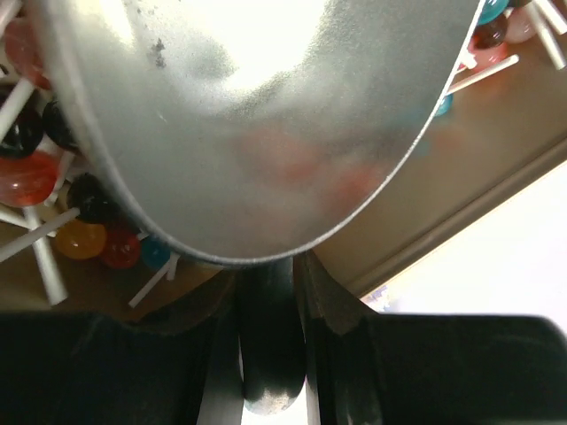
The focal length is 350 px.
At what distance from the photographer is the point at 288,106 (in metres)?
0.099

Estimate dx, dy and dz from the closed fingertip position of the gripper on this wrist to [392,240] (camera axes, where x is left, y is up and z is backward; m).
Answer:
(-0.051, 0.005, -0.007)

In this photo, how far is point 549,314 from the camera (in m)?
0.410

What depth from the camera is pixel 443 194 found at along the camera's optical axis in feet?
0.505

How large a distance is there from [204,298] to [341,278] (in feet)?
0.269

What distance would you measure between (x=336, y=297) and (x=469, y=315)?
0.057m

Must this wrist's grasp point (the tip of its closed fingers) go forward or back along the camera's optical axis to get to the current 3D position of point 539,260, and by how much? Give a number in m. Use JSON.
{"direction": "forward", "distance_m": 0.263}

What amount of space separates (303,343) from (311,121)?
6.7cm

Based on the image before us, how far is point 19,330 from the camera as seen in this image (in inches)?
1.31

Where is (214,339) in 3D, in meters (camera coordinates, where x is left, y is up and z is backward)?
(0.016, -0.027, -0.073)

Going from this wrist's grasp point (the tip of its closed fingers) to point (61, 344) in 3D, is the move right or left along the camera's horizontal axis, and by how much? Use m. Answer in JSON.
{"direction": "left", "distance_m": 0.016}

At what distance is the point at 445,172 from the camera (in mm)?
157

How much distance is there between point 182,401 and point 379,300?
0.428 m

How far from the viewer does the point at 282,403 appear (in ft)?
0.329

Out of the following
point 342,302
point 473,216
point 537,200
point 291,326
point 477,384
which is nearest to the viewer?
point 477,384

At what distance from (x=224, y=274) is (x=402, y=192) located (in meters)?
0.095

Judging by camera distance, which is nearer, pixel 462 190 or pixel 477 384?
pixel 477 384

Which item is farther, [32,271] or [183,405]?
[32,271]

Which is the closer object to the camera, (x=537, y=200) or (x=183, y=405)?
(x=183, y=405)

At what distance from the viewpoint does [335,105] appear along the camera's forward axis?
0.327ft

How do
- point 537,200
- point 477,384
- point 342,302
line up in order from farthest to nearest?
point 537,200, point 342,302, point 477,384

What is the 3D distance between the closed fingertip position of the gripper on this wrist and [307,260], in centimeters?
3.0

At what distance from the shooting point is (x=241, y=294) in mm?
103

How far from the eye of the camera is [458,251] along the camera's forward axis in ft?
1.616

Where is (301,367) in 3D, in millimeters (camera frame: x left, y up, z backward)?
(-3, -48, -106)

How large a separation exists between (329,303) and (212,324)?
29 millimetres

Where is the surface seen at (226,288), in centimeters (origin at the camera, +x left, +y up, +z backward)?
(1.8, -2.1, -9.6)
